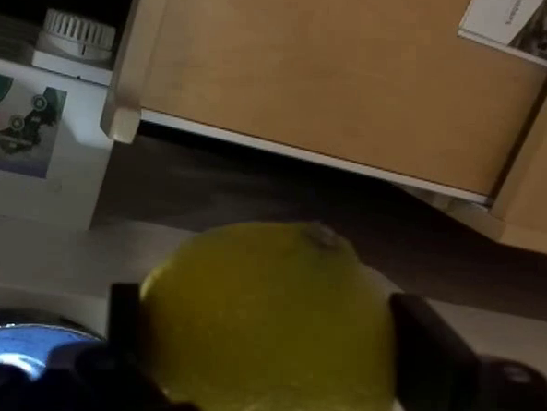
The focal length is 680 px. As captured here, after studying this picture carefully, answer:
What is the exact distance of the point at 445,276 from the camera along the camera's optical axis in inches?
35.71

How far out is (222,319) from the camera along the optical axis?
144 mm

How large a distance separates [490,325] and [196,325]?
0.703 metres

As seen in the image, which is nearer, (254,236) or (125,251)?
(254,236)

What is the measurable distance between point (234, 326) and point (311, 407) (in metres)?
0.023

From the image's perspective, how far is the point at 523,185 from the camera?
0.619 m

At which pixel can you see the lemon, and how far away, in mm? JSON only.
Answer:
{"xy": [274, 403], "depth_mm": 141}

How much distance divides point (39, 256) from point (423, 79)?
1.098 feet

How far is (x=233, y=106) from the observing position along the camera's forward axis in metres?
0.515

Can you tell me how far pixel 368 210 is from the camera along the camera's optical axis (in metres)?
1.130

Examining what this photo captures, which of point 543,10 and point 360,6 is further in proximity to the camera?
point 543,10

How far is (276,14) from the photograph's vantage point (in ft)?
1.660

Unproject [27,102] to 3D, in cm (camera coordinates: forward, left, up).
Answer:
(52.7, 19.7, 8.4)

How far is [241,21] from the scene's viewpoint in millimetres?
496

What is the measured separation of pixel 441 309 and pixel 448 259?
0.219 meters

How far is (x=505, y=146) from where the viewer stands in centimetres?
63.6

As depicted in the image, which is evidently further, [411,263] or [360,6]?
[411,263]

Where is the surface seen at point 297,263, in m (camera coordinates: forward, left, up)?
(0.154, -0.005, -0.013)
